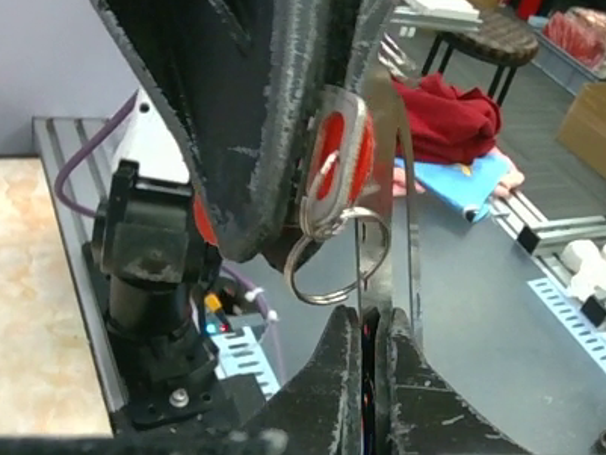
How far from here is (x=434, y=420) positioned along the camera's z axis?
8.3cm

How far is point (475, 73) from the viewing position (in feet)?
9.38

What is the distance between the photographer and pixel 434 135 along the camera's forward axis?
80.8 cm

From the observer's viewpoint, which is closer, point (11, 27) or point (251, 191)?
point (251, 191)

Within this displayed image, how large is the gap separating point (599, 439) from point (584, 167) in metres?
2.68

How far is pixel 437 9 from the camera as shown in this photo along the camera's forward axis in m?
1.34

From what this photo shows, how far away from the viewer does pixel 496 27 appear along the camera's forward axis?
1.98 meters

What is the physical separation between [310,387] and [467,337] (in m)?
0.56

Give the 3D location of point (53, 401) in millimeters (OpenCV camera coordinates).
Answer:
(-176, 124, 482)

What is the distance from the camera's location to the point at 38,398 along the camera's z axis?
48.1 cm

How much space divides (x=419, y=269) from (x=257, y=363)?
231 millimetres

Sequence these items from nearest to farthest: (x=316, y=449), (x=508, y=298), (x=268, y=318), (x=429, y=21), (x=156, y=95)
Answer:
(x=316, y=449) → (x=156, y=95) → (x=268, y=318) → (x=508, y=298) → (x=429, y=21)

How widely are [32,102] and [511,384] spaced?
0.57 metres

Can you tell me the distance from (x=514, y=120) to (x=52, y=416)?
3070 mm

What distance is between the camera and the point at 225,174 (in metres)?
0.12

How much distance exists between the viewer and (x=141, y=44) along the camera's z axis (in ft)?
0.46

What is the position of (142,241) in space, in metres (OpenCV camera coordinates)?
(-0.104, 0.009, 0.446)

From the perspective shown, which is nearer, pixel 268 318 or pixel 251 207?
pixel 251 207

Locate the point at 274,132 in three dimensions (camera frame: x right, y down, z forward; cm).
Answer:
(-0.5, -1.6, 11.3)

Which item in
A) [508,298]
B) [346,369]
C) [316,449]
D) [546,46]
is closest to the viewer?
[316,449]

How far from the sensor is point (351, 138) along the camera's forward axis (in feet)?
0.36

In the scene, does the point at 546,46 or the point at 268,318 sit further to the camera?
the point at 546,46

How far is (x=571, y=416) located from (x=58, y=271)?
1.568 feet
